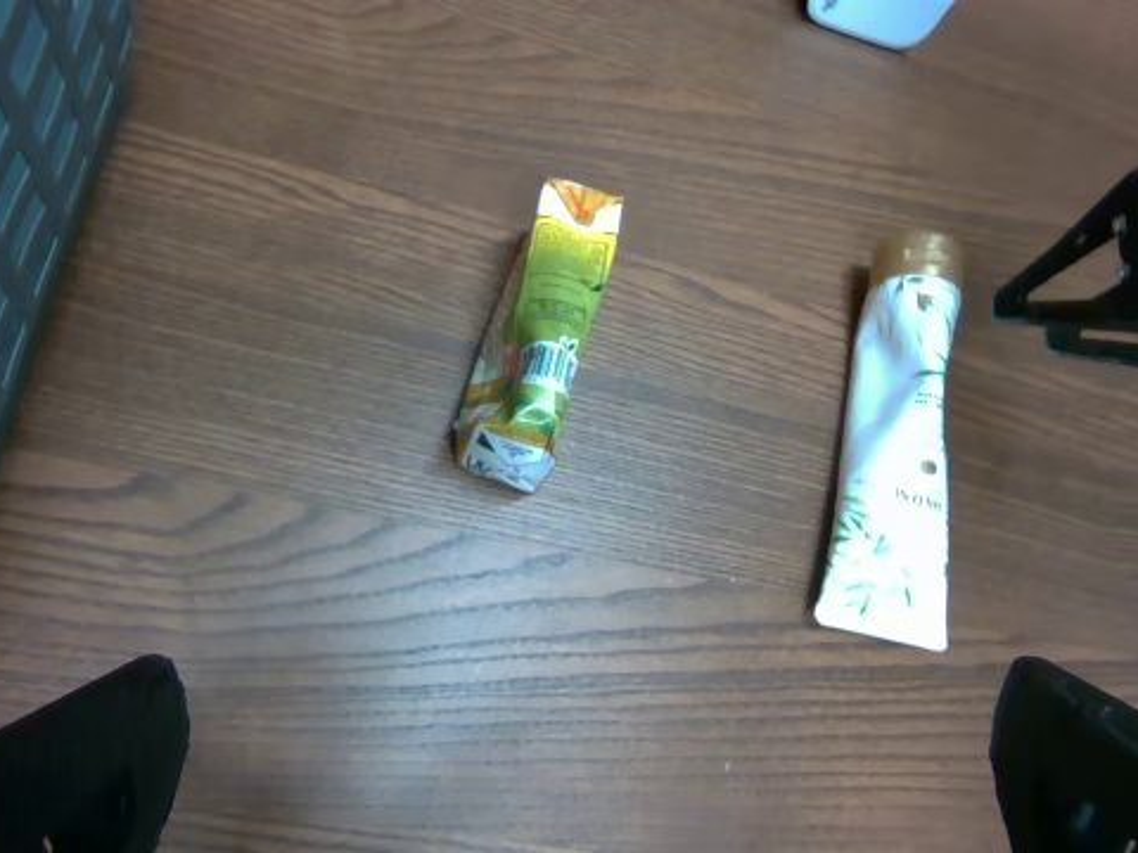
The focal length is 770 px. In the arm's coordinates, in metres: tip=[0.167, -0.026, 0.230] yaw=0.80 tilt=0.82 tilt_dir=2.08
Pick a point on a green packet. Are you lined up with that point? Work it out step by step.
Green packet: at (513, 411)
Spot straight below the gripper: (400, 688)
Gap right in the picture ≈ 0.033 m
Gap up in the picture ≈ 0.107 m
Picture right, in the arm's axes = (cos(yaw), sin(yaw)) = (cos(0.80), sin(0.80)) = (0.697, 0.717)
Picture up, in the arm's axes = (-sin(yaw), cos(yaw)) = (-0.717, 0.697)
Move = gap right × picture right + gap up × picture up = 0.033 × (0.697, 0.717) + 0.107 × (-0.717, 0.697) = (-0.054, 0.098) m
Goal = tip + move = (0.167, -0.026) + (-0.054, 0.098) = (0.113, 0.072) m
Distance to move = √((-0.054)² + 0.098²) = 0.112 m
Lined up (within 0.02 m)? 0.112 ≥ 0.02, so no
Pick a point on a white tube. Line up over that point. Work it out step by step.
White tube: at (883, 600)
Spot straight below the gripper: (400, 688)
Gap right in the picture ≈ 0.223 m
Gap up in the picture ≈ 0.041 m
Picture right, in the arm's axes = (cos(yaw), sin(yaw)) = (cos(0.80), sin(0.80)) = (0.697, 0.717)
Picture up, in the arm's axes = (-sin(yaw), cos(yaw)) = (-0.717, 0.697)
Move = gap right × picture right + gap up × picture up = 0.223 × (0.697, 0.717) + 0.041 × (-0.717, 0.697) = (0.126, 0.188) m
Goal = tip + move = (0.167, -0.026) + (0.126, 0.188) = (0.293, 0.162) m
Distance to move = √(0.126² + 0.188²) = 0.226 m
Lined up already (within 0.02 m)? 0.226 ≥ 0.02, so no
